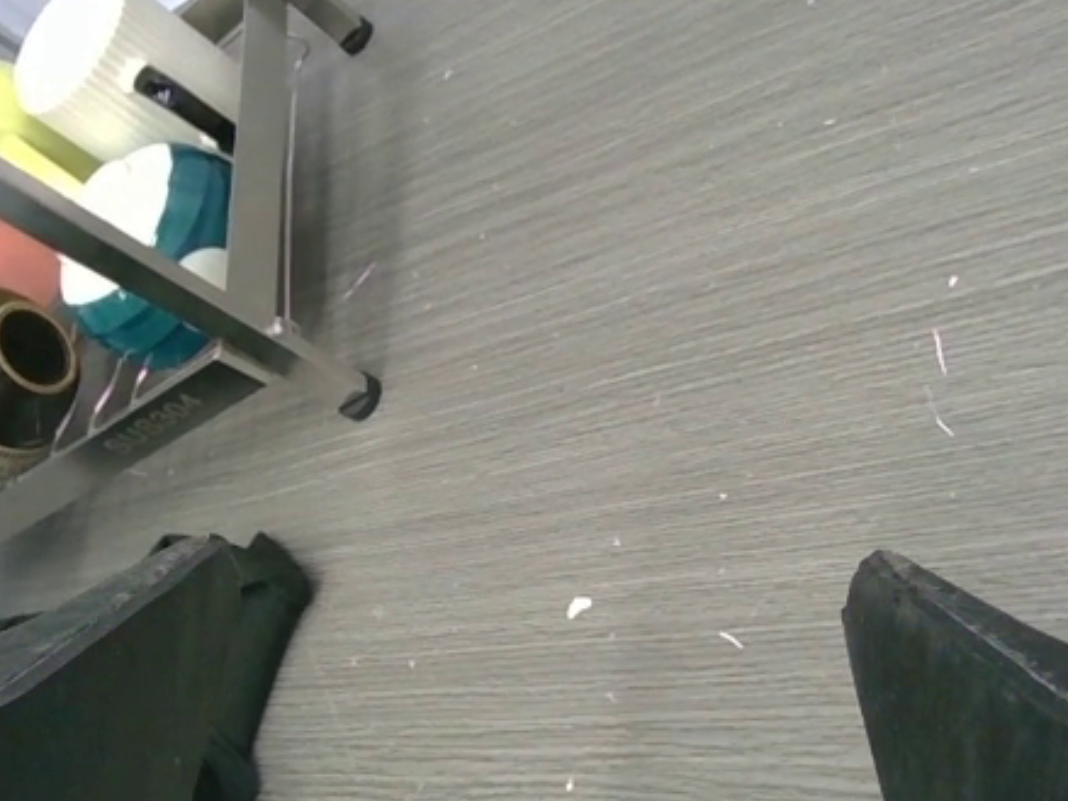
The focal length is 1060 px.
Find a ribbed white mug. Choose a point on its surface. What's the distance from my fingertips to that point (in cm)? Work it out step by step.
Where the fingertips would meet: pixel (535, 575), depth ~ 14.9 cm
Ribbed white mug: pixel (115, 57), depth ~ 50.7 cm
Ahead = object depth - fingertip depth = 50.7 - 14.9 = 35.8 cm
Right of the fingertips ~ -21.1 cm
Down from the fingertips ~ -20.7 cm
Total distance = sqrt(ahead**2 + right**2 + down**2) = sqrt(35.8**2 + (-21.1)**2 + (-20.7)**2) = 46.4 cm
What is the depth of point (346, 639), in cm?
45.3
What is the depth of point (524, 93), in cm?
51.4
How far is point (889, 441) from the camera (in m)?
0.334
